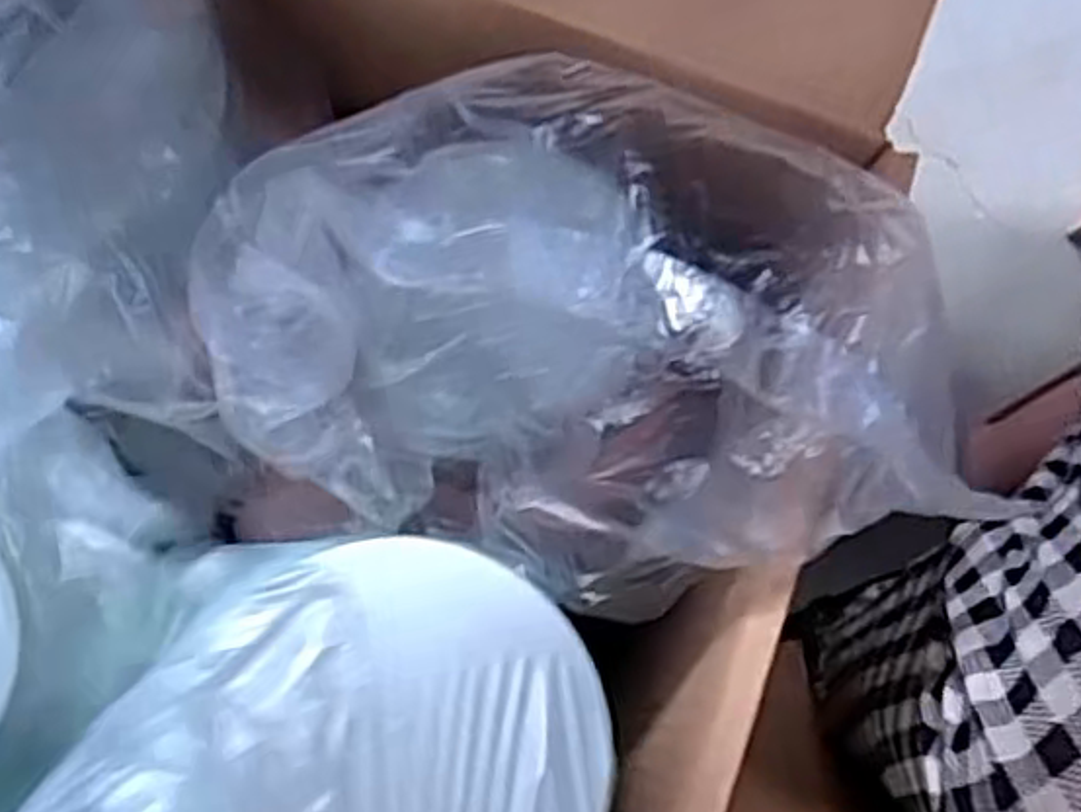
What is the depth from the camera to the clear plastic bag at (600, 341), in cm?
33.9
